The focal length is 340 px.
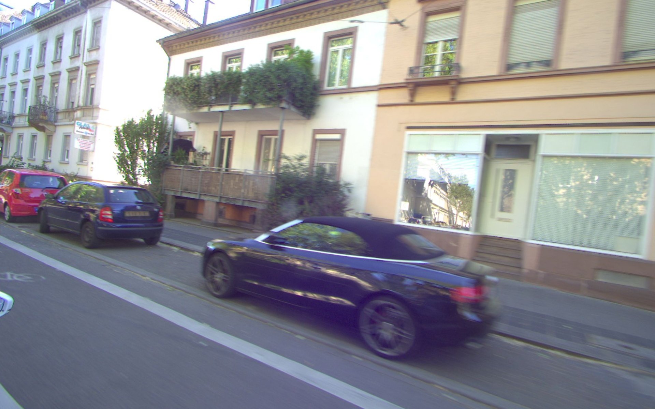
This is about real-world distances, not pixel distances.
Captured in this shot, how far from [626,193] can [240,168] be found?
12.1 meters

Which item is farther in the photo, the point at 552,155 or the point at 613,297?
the point at 552,155

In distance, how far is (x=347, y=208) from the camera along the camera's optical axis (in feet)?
36.1

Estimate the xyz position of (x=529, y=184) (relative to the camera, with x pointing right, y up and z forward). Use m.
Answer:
(5.55, 0.77, 9.33)

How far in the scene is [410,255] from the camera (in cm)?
384

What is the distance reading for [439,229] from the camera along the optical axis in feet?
31.3

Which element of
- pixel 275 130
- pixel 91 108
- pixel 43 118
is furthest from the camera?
pixel 43 118

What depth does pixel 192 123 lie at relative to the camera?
15323 millimetres

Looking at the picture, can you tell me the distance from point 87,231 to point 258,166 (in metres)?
6.77

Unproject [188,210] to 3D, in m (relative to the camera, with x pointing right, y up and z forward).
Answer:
(-6.44, 0.12, 15.48)

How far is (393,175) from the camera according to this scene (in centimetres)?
1036

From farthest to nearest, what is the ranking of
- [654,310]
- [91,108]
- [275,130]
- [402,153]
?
[91,108] → [275,130] → [402,153] → [654,310]

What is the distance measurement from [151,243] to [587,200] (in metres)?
10.7

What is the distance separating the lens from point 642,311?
707cm

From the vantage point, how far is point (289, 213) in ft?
33.7

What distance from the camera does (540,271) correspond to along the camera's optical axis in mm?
8204

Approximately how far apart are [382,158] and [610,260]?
612 centimetres

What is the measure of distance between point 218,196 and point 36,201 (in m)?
5.18

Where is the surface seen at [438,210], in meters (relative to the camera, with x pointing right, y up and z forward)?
(3.43, 0.09, 10.56)

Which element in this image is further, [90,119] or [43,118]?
[43,118]

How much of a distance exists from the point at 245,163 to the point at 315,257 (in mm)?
10281

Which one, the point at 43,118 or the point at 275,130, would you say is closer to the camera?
the point at 275,130

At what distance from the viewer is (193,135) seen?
15.6 m
